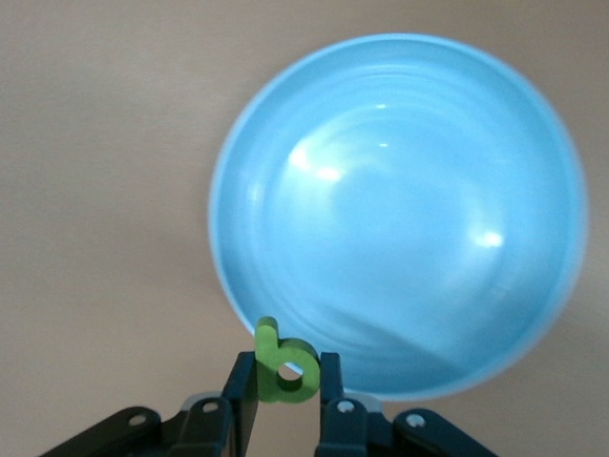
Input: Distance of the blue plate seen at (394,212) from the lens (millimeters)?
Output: 240 millimeters
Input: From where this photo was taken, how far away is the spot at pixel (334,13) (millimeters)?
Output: 241 millimeters
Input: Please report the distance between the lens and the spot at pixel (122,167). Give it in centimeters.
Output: 26.4 centimeters
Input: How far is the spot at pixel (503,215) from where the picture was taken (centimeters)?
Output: 23.0 centimeters
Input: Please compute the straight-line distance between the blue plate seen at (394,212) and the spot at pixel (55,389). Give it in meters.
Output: 0.261 meters
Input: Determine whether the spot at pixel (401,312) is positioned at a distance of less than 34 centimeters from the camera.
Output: Yes
